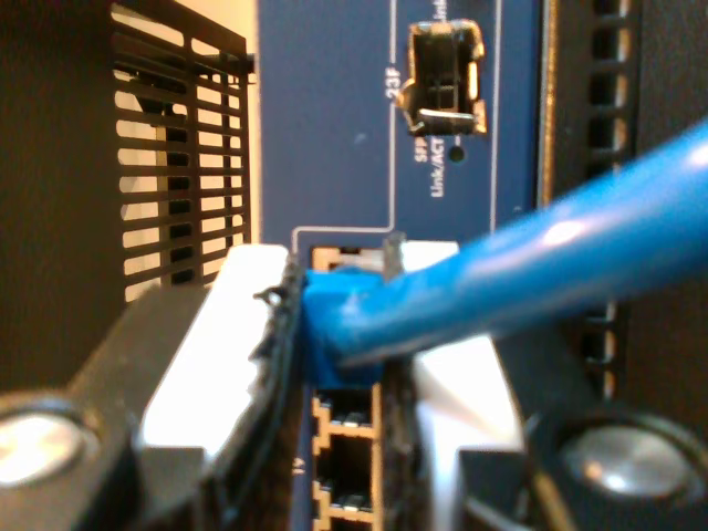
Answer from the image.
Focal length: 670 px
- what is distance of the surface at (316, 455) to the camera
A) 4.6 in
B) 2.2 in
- A)
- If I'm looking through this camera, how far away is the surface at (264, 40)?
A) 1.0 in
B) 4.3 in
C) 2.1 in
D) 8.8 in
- B)
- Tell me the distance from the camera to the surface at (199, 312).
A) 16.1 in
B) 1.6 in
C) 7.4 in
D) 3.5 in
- D)
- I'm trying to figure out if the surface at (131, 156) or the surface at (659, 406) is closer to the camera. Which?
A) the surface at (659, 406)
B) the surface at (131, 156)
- A)
